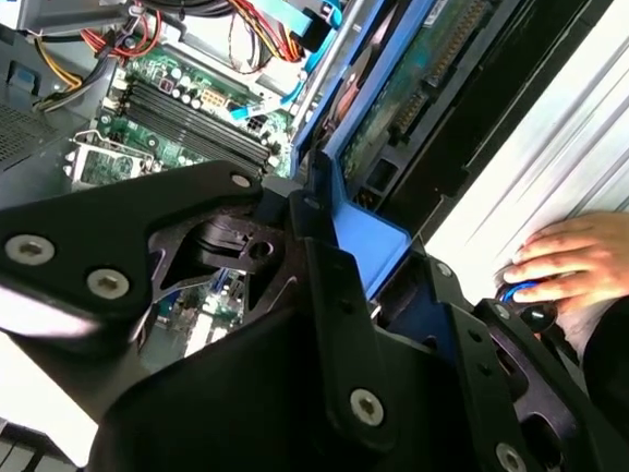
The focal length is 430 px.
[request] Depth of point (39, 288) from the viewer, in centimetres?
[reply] It's 6.1 centimetres away.
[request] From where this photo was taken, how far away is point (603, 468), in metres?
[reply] 0.080 metres or so.
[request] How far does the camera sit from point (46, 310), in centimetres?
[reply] About 6.1 centimetres.
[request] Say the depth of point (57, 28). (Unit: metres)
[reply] 0.243 metres from the camera.
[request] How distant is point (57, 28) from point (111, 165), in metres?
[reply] Roughly 0.175 metres.
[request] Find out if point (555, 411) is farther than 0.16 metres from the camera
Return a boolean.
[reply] false
